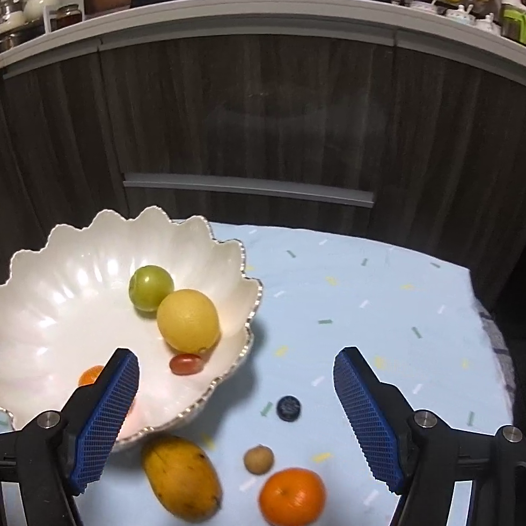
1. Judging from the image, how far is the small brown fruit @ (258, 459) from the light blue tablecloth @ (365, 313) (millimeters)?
195 mm
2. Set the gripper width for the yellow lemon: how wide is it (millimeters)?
54 mm
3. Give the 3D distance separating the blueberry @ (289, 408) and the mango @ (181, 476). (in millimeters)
106 mm
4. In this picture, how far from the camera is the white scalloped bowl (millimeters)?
328 mm
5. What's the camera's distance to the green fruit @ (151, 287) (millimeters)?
313 mm
